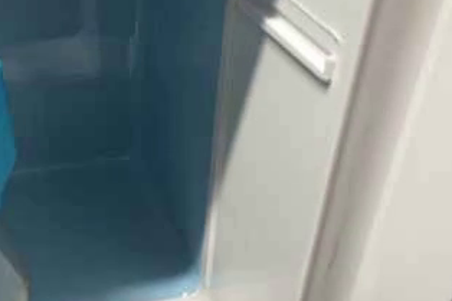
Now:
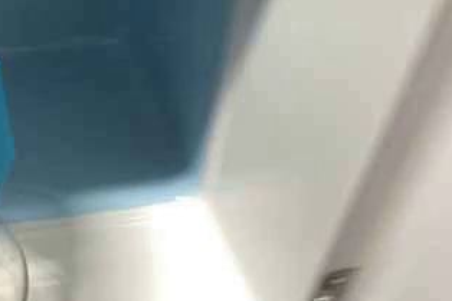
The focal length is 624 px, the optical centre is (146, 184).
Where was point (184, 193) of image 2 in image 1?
[187, 289]
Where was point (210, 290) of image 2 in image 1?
out of view
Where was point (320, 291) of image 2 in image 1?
out of view
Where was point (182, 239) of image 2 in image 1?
out of view
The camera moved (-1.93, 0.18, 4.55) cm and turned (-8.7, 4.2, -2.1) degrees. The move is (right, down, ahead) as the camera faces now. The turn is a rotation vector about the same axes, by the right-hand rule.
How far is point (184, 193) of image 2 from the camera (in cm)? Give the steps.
Same point in image 1: (187, 289)
Lens distortion: small
Without the rotation = (187, 289) rotated by (8.7, -4.2, 2.1) degrees = (139, 194)
Shift in x = 139 - 184 = -45 px
Pixels from centre = 139 - 146 = -7 px
Depth = (focal length × move right - pixels from centre × move ahead) / shift = (624 × (-1.93) - (-7) × 4.55) / (-45) = (-1204.32 - (-31.85)) / (-45) = -1172.47 / (-45) = 26.1 cm
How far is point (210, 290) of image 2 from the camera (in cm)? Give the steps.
Same point in image 1: out of view, so can't triangulate
Depth by eye ≈ 22.8 cm
